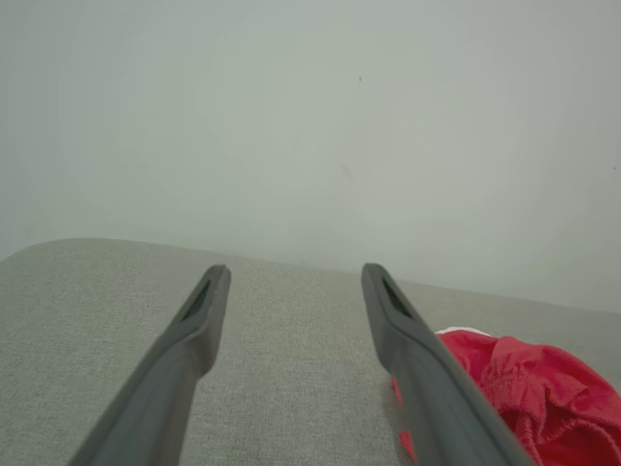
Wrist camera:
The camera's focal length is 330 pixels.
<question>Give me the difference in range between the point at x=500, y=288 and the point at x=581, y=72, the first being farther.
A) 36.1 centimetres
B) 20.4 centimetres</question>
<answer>B</answer>
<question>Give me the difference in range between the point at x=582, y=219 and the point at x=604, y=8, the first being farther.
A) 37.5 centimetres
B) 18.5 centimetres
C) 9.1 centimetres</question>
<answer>B</answer>
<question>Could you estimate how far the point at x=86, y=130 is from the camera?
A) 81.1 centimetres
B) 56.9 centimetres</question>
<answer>B</answer>
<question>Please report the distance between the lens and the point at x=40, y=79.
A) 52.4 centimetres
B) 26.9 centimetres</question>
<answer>A</answer>
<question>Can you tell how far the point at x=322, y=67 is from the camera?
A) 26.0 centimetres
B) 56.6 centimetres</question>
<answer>B</answer>
